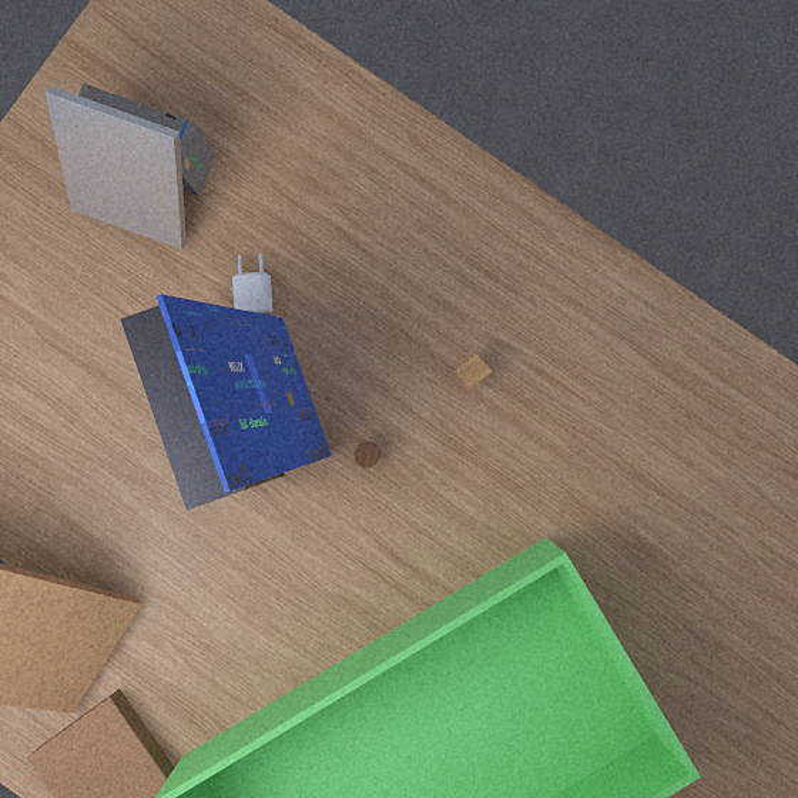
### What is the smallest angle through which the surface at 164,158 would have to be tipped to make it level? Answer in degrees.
58°.

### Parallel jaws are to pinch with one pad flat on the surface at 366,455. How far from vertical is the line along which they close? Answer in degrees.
0°.

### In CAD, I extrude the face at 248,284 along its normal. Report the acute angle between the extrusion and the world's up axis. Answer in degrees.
1°.

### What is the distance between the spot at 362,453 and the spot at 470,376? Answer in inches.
4.6 in.

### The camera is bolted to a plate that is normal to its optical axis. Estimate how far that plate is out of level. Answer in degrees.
3°.

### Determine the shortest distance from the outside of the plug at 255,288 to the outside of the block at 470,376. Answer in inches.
6.8 in.

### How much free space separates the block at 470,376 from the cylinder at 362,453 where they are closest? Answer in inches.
3.7 in.

